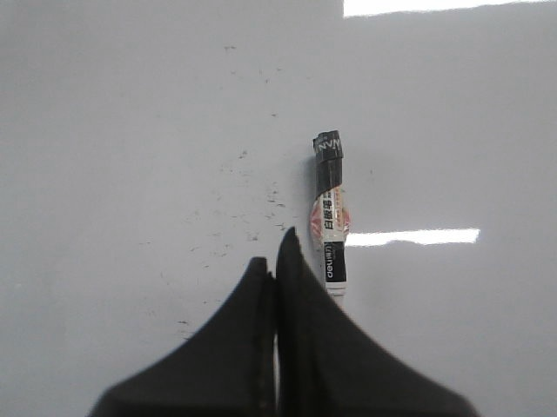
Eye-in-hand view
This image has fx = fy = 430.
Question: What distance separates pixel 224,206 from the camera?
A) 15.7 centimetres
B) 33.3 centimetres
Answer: B

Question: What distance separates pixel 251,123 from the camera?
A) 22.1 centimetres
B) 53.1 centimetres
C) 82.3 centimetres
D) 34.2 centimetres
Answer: D

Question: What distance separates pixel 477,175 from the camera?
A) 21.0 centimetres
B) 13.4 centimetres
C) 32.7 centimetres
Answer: C

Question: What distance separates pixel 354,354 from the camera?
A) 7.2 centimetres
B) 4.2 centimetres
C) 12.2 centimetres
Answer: A

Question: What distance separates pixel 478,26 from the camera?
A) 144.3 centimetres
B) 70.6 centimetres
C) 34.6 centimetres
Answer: C

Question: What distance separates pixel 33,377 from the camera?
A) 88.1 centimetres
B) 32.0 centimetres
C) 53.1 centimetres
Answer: B

